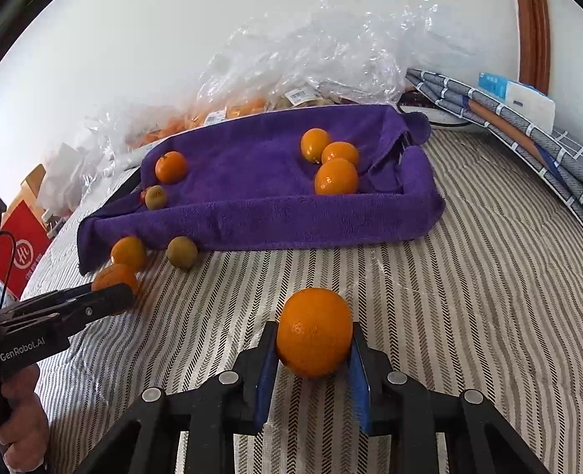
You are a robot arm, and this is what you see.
Please determine whether the point at <375, 190> is closer to the camera than the point at <402, 301>. Reply YES or NO. -> NO
How much is the distance from the point at <465, 138> to the point at <349, 233>? Roughly is fine. -> 26 cm
Who is nearer to the camera, the point at <502, 198> or the point at <95, 218>? -> the point at <502, 198>
Camera distance of the point at <349, 233>? Roughly is fine. -> 16 cm
distance from camera to the point at <332, 162>? Roughly is fine. -> 18 cm
what is distance of the point at <465, 138> to the camera
Roughly is fine. -> 27 cm
